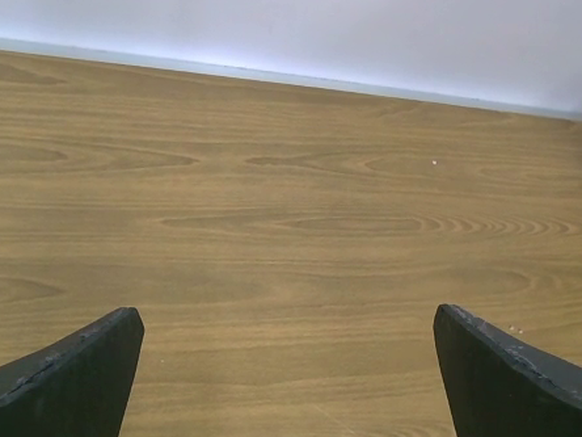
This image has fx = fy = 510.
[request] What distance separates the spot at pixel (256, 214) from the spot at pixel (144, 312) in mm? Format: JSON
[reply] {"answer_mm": 145}
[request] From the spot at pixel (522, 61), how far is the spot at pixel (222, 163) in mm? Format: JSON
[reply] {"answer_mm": 414}
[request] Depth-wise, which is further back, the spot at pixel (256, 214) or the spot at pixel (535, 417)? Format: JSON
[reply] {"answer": "spot at pixel (256, 214)"}
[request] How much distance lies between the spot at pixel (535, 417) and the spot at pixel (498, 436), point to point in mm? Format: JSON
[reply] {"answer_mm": 18}
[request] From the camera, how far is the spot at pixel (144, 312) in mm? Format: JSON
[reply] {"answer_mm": 424}
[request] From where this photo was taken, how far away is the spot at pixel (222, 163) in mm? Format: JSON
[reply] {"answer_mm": 525}
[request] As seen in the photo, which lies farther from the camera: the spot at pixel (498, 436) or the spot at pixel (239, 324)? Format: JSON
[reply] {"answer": "spot at pixel (239, 324)"}
